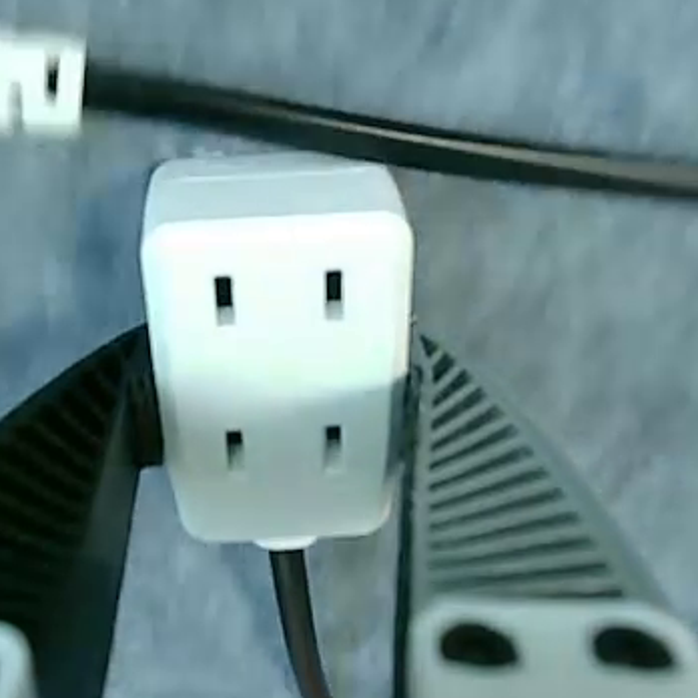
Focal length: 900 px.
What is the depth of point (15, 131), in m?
0.12
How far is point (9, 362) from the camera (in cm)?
14.3
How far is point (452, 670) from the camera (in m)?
0.07
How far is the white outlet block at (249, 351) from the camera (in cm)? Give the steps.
Physical span ≈ 3.3 cm
Opposite edges: (153, 351), (408, 351)
Apparent span = 408 - 153 = 255 px
Depth = focal length * physical span / apparent span = 900 * 3.3 / 255 = 11.6 cm
